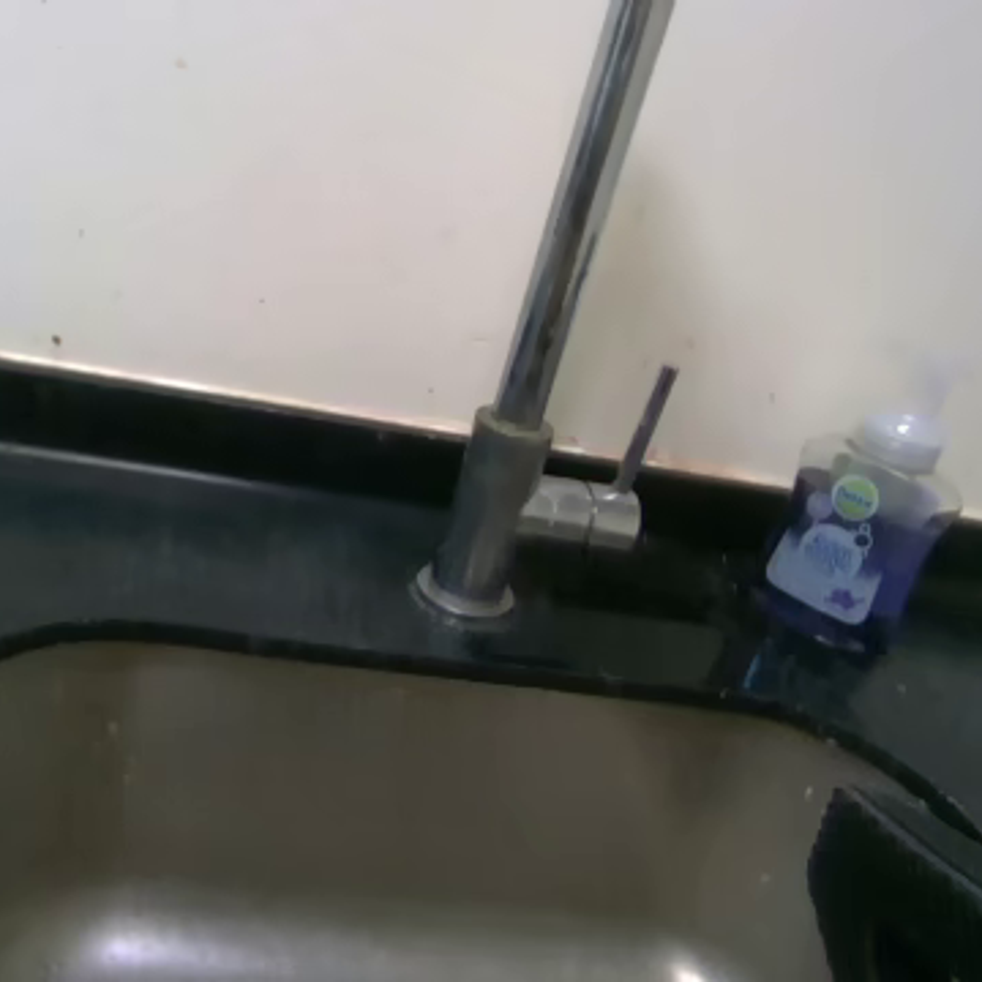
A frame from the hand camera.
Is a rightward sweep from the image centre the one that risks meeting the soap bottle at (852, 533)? yes
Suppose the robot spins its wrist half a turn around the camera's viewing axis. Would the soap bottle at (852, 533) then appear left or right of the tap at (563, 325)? left
